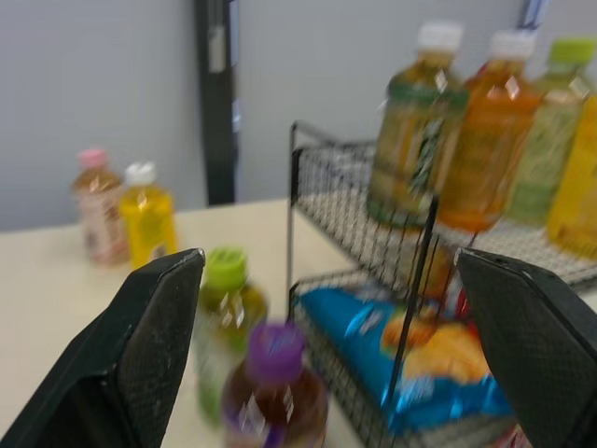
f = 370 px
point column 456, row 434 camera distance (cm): 30.7
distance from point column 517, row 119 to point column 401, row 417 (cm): 22.7
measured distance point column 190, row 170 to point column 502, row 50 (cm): 66.2
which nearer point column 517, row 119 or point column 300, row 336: point column 300, row 336
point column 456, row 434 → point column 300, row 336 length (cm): 20.9
